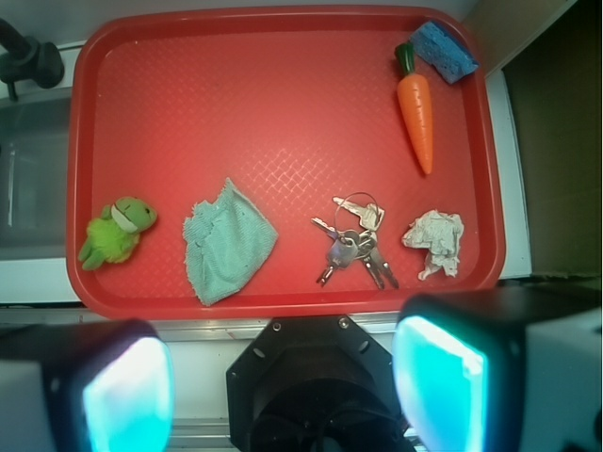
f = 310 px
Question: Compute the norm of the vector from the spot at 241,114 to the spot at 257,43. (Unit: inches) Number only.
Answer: 3.1

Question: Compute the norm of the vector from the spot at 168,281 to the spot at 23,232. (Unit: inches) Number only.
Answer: 6.4

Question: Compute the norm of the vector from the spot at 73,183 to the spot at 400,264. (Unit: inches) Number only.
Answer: 12.4

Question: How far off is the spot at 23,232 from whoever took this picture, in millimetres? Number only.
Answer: 293

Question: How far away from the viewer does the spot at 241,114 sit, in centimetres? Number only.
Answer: 30.3

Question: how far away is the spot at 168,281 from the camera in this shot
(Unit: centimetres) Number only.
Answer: 28.8

